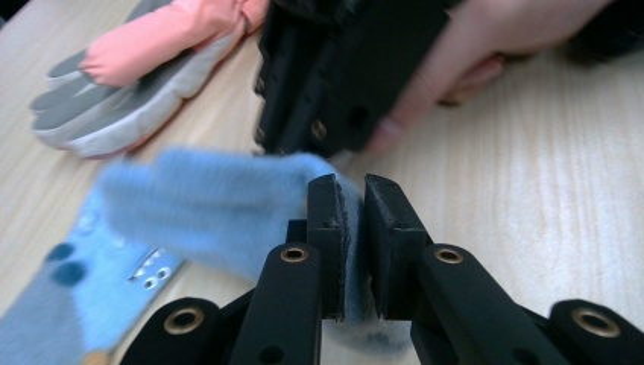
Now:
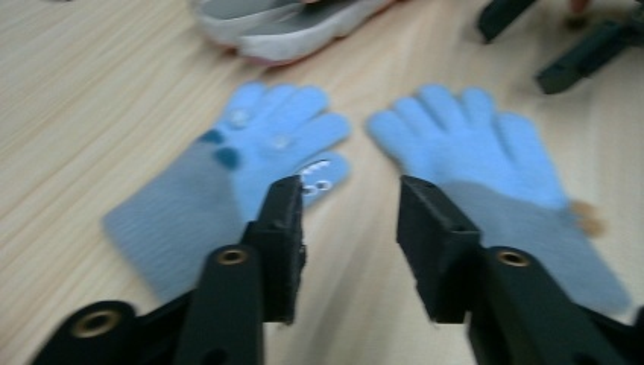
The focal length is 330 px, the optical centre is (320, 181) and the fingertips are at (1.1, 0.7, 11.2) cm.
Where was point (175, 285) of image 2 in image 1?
out of view
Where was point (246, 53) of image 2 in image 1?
[81, 156]
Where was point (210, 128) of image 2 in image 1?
[59, 242]
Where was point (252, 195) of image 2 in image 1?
[98, 304]
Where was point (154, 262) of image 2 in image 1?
out of view
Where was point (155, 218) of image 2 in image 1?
out of view
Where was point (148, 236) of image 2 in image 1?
out of view
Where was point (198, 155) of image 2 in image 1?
[42, 279]
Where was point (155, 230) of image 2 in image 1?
out of view
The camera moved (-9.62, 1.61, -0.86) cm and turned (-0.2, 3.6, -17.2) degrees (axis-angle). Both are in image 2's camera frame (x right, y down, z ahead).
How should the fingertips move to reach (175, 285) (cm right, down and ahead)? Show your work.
Same point in image 1: out of view, so can't triangulate
Depth ≈ 13.1 cm
Right of the camera = (x - centre x) * depth / focal length = (175 - 320) * 13.1 / 330 = -5.8 cm
Down from the camera = (y - centre y) * depth / focal length = (285 - 181) * 13.1 / 330 = 4.1 cm
Offset = (right, down, depth) - fingertips = (-5.8, 4.1, 13.1) - (1.1, 0.7, 11.2) = (-6.9, 3.4, 1.9) cm
Would closing now pinch that exact spot? no
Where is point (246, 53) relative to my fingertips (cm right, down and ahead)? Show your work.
Same point in image 1: (81, 156)
Lens distortion: small
Without the rotation = (81, 156) rotated by (0.2, -3.6, 17.2) degrees = (68, 77)
Disparity in x = 68 - 246 = -178 px
Pixels from centre = 68 - 320 = -252 px
Depth = (focal length * move right - pixels from centre * move ahead) / disparity = (330 * (-9.62) - (-252) * (-0.86)) / (-178) = (-3174.6 - 216.72) / (-178) = -3391.32 / (-178) = 19.1 cm
Right of the camera = (x - centre x) * depth / focal length = (246 - 320) * 19.1 / 330 = -4.3 cm
Down from the camera = (y - centre y) * depth / focal length = (53 - 181) * 19.1 / 330 = -7.4 cm
Offset = (right, down, depth) - fingertips = (-4.3, -7.4, 19.1) - (1.1, 0.7, 11.2) = (-5.4, -8.1, 7.9) cm
Would closing now pinch that exact spot? no
